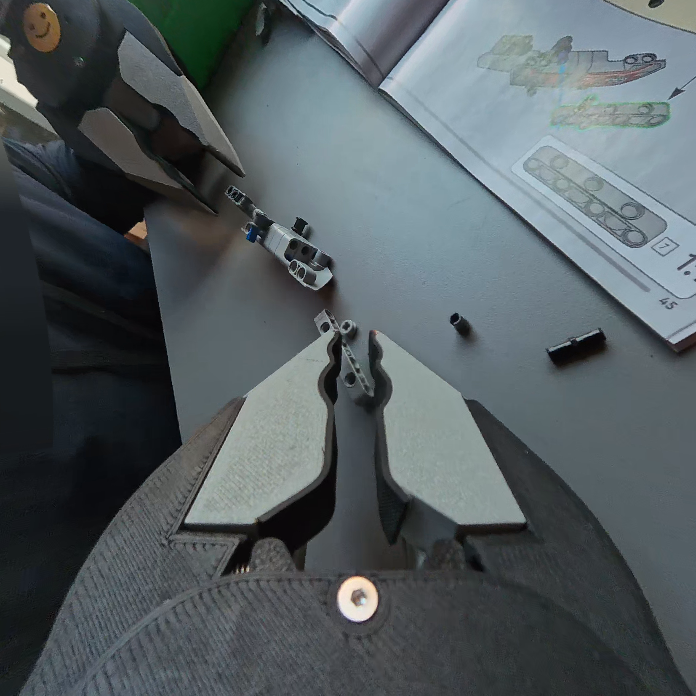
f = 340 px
Let me know whether point (x=638, y=385) is farther from the camera than 20 cm.
Options: No | Yes
No
If you measured straight from point (x=675, y=149) to point (x=638, y=385) with a ruler, what would you get?
Options: 7.5 cm | 2.3 cm | 13.5 cm | 4.2 cm
7.5 cm
How far does the camera sit from point (x=675, y=149)?
Options: 10.7 cm | 20.5 cm
10.7 cm
Which is nearer to us in this shot, point (x=159, y=199) or point (x=101, y=462)?
Options: point (x=101, y=462) | point (x=159, y=199)
point (x=101, y=462)
How much distance separates the camera from point (x=289, y=538)?
Options: 3.4 cm | 6.7 cm | 9.4 cm | 4.8 cm
6.7 cm
Estimate depth: point (x=694, y=520).
Options: 3.9 cm | 8.3 cm | 17.4 cm
8.3 cm
Give the depth of point (x=409, y=526) relative to the camera.
Options: 10.2 cm | 22.3 cm | 15.1 cm | 6.9 cm
6.9 cm
